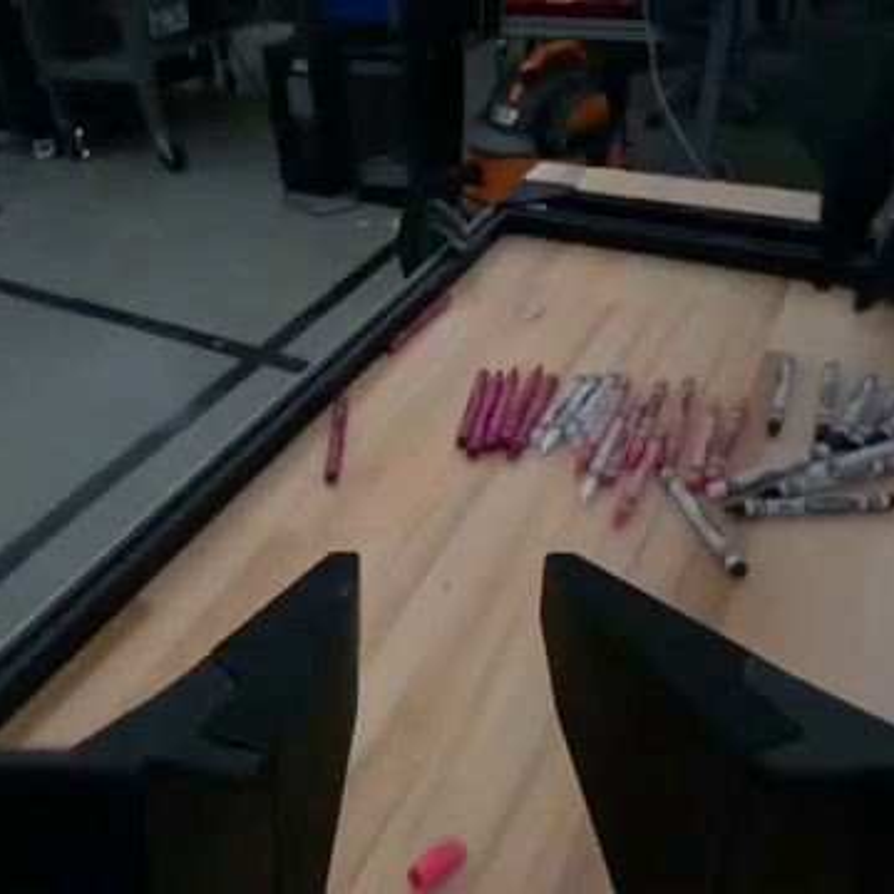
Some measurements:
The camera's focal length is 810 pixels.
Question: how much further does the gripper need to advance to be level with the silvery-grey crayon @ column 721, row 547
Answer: Around 0.276 meters.

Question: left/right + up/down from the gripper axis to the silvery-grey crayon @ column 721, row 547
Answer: Right: 0.158 meters, down: 0.131 meters.

